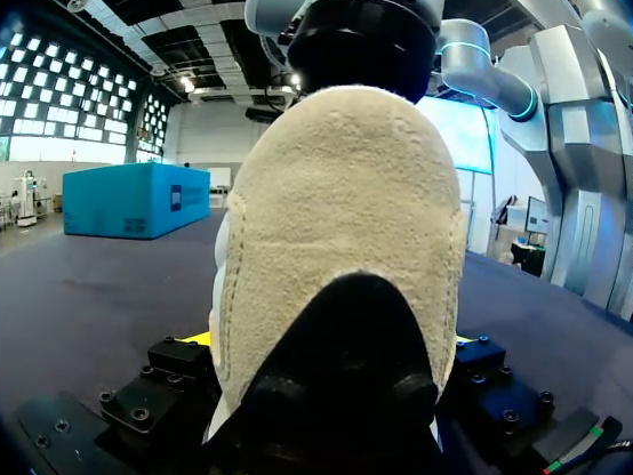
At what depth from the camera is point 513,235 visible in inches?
82.84

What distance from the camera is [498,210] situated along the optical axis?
2366 millimetres

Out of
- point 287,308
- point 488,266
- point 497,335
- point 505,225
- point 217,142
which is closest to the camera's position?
point 287,308

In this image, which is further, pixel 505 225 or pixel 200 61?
pixel 200 61

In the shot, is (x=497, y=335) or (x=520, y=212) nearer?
(x=497, y=335)

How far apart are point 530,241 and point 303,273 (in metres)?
3.06

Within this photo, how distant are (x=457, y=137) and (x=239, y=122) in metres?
5.91

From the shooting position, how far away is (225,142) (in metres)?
6.00

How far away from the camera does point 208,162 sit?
599.9 centimetres

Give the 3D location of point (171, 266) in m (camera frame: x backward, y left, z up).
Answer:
(-0.256, 0.176, -0.035)

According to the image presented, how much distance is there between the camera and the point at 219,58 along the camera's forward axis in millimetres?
3733

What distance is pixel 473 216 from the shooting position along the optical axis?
2870 mm

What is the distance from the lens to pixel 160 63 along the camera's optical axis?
11.728ft

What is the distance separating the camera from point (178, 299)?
18.1 centimetres

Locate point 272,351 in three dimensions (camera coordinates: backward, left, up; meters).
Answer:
(-0.046, 0.009, -0.024)

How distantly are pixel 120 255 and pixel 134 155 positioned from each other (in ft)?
21.77

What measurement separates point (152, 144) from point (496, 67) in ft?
24.32

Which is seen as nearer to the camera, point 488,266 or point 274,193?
point 274,193

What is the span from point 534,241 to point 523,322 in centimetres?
293.4

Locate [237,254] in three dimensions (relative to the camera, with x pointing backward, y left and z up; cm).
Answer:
(-5.1, 1.7, -0.4)

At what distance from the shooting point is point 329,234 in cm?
4.8

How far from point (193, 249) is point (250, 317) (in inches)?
13.14

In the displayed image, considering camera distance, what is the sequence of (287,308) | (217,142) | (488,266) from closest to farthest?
(287,308)
(488,266)
(217,142)
